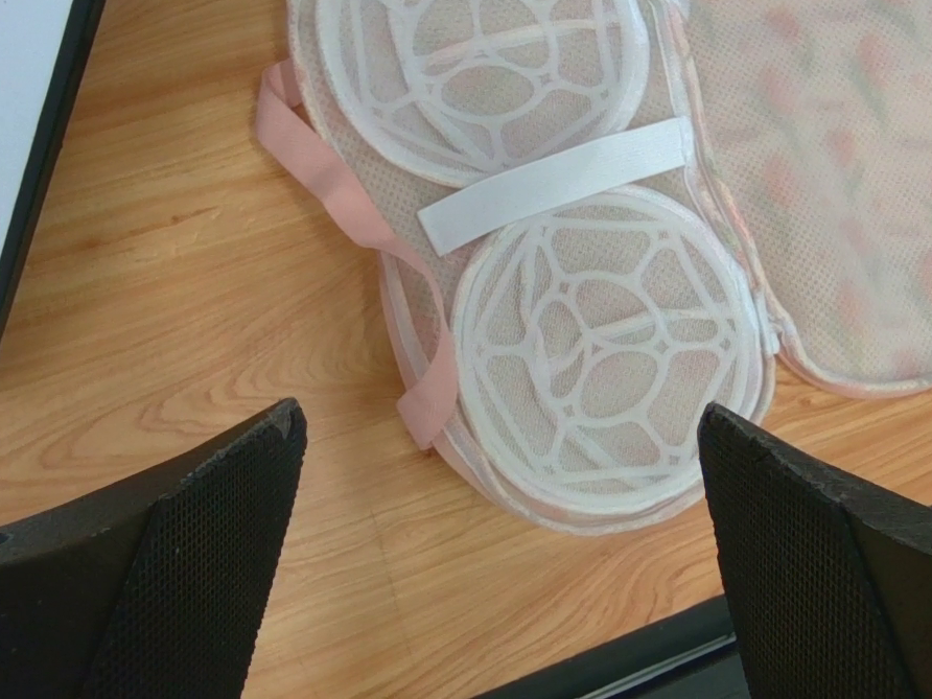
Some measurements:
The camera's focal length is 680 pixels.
* **the laundry bag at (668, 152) along-axis offset from the fingertips:** 191mm
* **the pink loop strap along-axis offset from the fingertips:** 63mm
* **the laundry bag L/R of the gripper:** Right
* **the pink loop strap L-R distance from jaws:** Left 29mm
